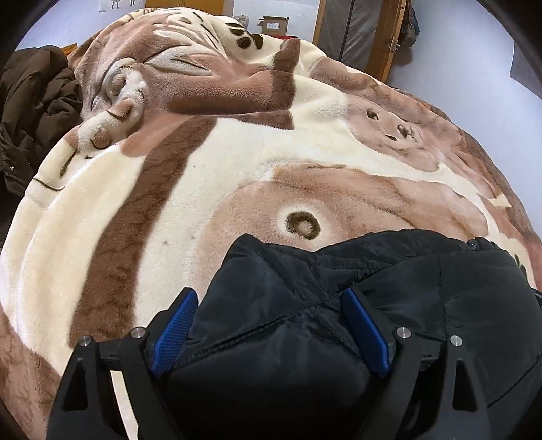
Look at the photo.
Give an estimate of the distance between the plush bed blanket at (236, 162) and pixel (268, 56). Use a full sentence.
The actual distance between the plush bed blanket at (236, 162) and pixel (268, 56) is close to 40.5 cm.

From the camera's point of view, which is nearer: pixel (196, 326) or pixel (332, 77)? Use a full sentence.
Pixel (196, 326) and pixel (332, 77) differ in depth, and the closer of them is pixel (196, 326).

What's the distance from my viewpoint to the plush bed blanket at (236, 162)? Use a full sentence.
The distance between the lens and the plush bed blanket at (236, 162) is 22.1 cm.

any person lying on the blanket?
no, nobody there

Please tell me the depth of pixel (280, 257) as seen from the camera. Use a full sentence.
From where the picture was taken, pixel (280, 257) is about 13.5 cm away.

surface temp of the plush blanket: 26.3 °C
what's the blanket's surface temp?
The blanket's surface temp is 26.3 °C.

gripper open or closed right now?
The gripper is open, with its two fingers spread apart.

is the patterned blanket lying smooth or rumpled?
rumpled, with folds

